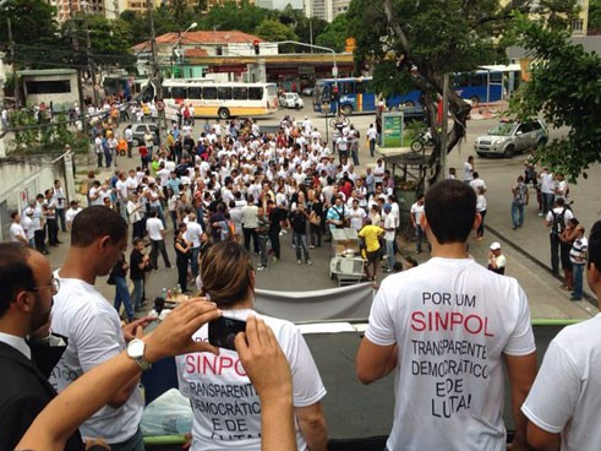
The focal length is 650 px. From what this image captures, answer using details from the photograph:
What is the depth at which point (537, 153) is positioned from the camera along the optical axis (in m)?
7.93

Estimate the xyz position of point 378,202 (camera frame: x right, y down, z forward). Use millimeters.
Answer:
(1910, -553, 15814)

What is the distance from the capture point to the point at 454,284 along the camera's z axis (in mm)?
2640

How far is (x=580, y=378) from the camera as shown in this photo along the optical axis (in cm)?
230

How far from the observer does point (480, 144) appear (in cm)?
2948

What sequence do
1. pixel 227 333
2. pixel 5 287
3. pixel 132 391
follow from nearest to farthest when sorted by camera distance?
pixel 227 333 → pixel 5 287 → pixel 132 391

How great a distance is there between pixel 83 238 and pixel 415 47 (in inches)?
660

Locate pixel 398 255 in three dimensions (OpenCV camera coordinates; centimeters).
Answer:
(256, 78, 1699)

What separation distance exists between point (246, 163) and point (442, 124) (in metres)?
8.25

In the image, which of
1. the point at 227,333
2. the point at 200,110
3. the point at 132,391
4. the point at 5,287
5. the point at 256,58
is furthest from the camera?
the point at 256,58

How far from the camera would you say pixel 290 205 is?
55.9 ft

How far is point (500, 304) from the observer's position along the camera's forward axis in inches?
103

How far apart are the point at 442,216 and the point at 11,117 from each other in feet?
89.8

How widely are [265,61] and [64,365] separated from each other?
64.7m

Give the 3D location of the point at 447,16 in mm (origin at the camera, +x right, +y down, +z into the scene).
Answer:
(4132, -5872, 18197)

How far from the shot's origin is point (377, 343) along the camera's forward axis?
272 cm

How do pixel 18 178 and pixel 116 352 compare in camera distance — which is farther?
pixel 18 178

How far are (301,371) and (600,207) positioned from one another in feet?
66.2

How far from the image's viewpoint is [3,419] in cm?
203

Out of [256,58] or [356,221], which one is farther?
[256,58]

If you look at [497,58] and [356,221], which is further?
[497,58]

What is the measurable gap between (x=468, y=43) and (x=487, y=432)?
55.5ft

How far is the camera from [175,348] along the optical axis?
190 cm
